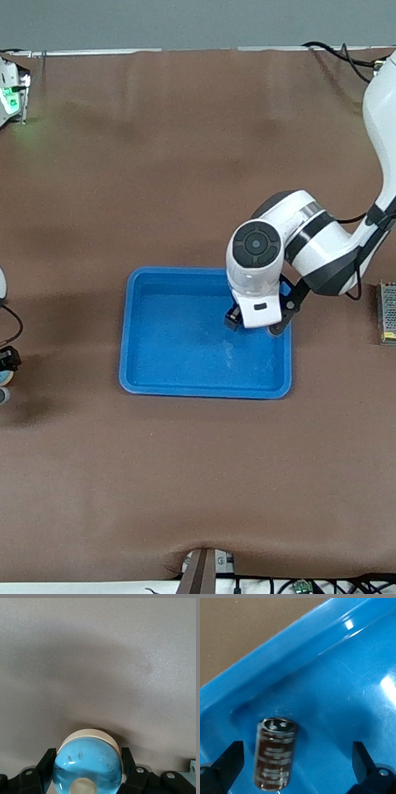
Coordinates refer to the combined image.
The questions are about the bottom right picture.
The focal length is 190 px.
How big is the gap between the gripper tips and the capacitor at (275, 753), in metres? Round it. 0.04
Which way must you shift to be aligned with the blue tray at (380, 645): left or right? right
